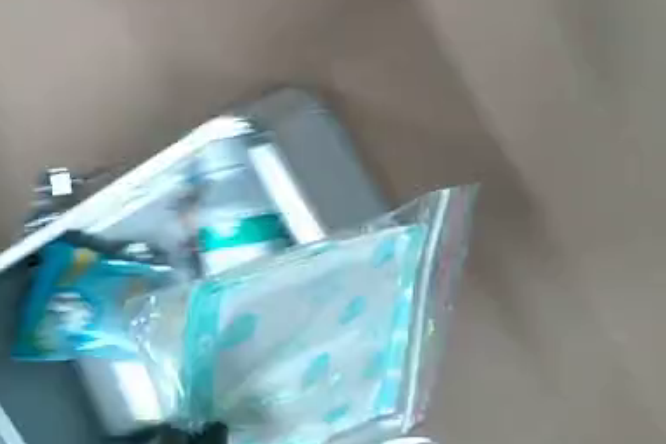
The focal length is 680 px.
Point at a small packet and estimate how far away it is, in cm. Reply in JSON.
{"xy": [72, 317], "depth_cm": 42.9}
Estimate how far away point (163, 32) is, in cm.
41.1
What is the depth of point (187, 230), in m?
0.399
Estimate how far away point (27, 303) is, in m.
0.450
